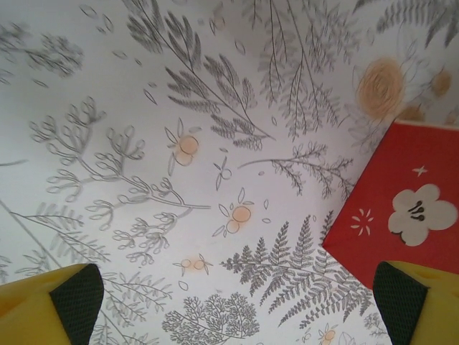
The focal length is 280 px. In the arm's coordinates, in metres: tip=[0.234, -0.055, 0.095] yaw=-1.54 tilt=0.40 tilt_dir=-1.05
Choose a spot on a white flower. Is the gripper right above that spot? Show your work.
White flower: pixel (409, 208)
Going straight down, the gripper lands at: (187, 197)
Error right in the image: about 0.125 m
Error up in the image: about -0.010 m
Image right, in the arm's axes = (cos(yaw), sin(yaw)) = (cos(-1.54), sin(-1.54)) = (0.031, -1.000)
Image up, in the arm's axes = (-sin(yaw), cos(yaw)) = (1.000, 0.031)
Move = error right * image right + error up * image up = 0.125 * (0.031, -1.000) + (-0.010) * (1.000, 0.031) = (-0.006, -0.125) m
Target = tip + move = (0.234, -0.055) + (-0.006, -0.125) = (0.228, -0.180) m
Distance to move = sqrt((-0.006)^2 + (-0.125)^2) = 0.125 m
Lined up (within 0.02 m)? 0.125 >= 0.02, so no
